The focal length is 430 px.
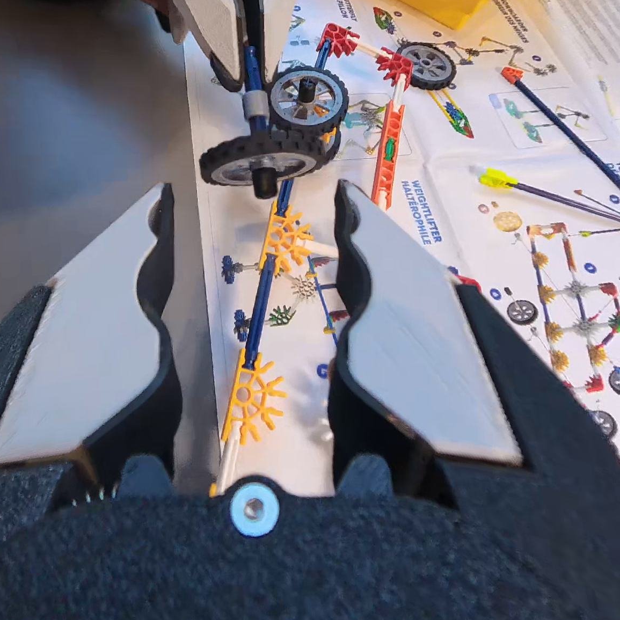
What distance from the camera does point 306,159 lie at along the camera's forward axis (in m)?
0.140

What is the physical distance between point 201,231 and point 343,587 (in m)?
0.202

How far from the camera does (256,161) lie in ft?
0.440

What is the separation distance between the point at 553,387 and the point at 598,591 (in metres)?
0.029

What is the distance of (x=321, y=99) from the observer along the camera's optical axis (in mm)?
221

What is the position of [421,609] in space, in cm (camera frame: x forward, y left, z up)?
(5.2, -1.0, -2.9)

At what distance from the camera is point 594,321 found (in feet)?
0.836

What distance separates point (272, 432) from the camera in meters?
0.204

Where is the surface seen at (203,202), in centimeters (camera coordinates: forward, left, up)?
(23.5, 6.2, 6.4)

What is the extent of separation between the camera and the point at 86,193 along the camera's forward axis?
22.3cm

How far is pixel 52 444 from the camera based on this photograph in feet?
0.207

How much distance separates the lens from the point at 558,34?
0.338 metres

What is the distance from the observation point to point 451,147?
28.0 cm

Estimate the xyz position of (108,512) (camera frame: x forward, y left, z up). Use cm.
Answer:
(5.4, 2.4, -2.3)
